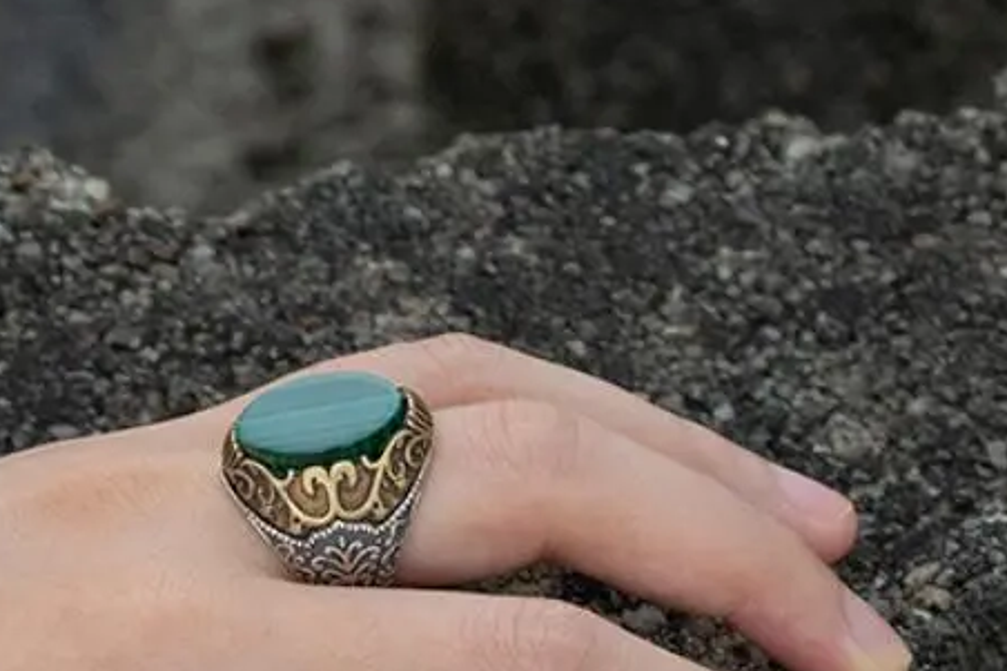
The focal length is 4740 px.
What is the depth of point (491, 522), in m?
0.513
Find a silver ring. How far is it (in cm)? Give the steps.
Position in the image: (330, 473)
Opposite edges: (328, 582), (335, 371)
Size in the image = sqrt((335 - 328)^2 + (582 - 371)^2) = 211 px
Actual size ≈ 2.3 cm
Distance = focal length * actual size / size in the image = 4740 * 2.3 / 211 = 51.7 cm
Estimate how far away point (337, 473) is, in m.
0.504
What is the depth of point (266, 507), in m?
0.506
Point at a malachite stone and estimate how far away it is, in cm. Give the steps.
Position in the image: (321, 420)
Opposite edges: (237, 438), (404, 402)
Size in the image = sqrt((404 - 237)^2 + (438 - 402)^2) = 171 px
Actual size ≈ 1.8 cm
Distance = focal length * actual size / size in the image = 4740 * 1.8 / 171 = 49.9 cm
